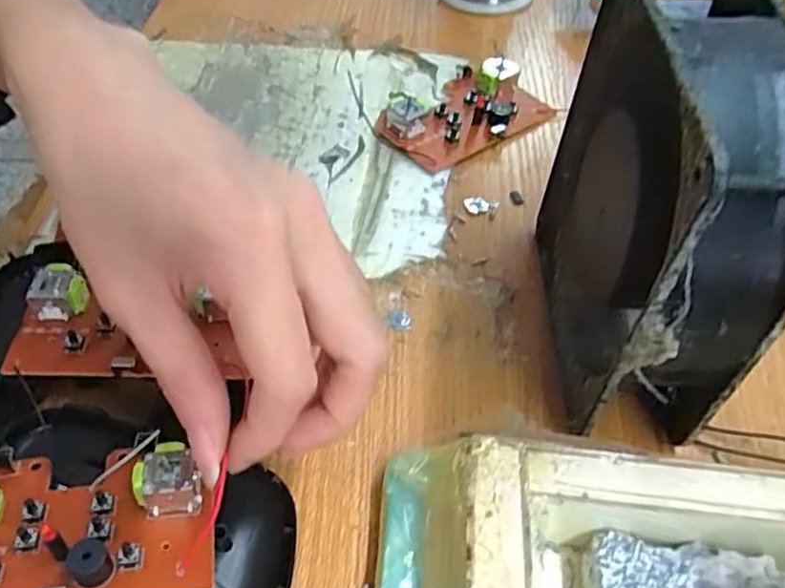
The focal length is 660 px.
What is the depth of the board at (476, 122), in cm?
35.7
